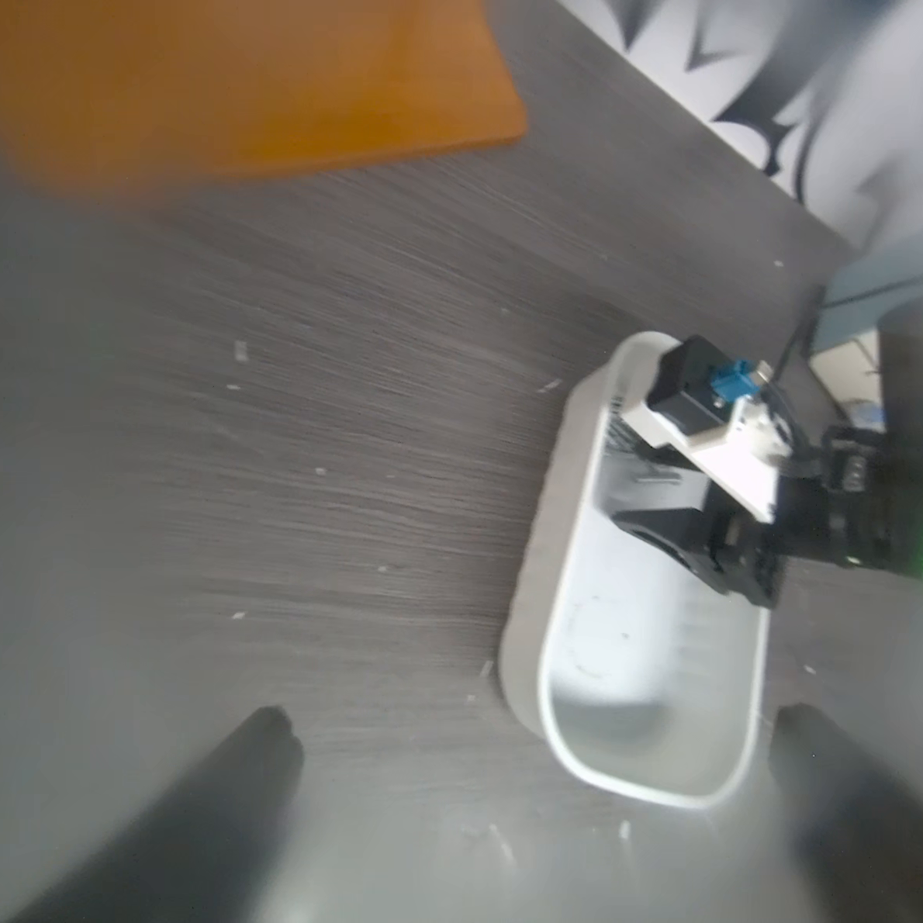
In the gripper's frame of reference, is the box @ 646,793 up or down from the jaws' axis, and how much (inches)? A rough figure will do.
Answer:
The gripper should go 7 inches down.
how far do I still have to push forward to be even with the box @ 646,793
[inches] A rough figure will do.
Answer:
4 inches in the pointing direction.
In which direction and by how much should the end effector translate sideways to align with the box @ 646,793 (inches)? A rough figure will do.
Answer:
Approximately 3 inches to the right.
